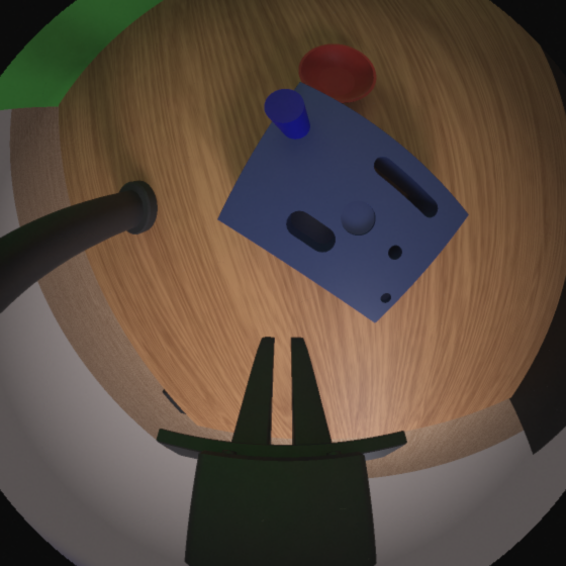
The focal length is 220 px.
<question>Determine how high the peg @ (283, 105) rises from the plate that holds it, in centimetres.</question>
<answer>5.6</answer>
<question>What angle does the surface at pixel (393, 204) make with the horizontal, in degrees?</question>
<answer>0</answer>
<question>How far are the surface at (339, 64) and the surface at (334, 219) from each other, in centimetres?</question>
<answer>20.6</answer>
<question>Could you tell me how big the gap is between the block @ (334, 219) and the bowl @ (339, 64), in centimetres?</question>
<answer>1.0</answer>
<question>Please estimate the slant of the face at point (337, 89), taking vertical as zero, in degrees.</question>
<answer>89</answer>
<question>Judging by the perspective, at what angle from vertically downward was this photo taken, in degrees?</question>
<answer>29</answer>
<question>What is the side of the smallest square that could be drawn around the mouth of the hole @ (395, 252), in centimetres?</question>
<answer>1.5</answer>
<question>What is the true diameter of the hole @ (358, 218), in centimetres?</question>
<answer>3.2</answer>
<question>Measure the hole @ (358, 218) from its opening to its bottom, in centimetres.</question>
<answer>0.4</answer>
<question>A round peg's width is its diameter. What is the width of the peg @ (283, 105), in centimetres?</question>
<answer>2.5</answer>
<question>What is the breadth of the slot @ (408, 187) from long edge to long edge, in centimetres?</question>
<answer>1.8</answer>
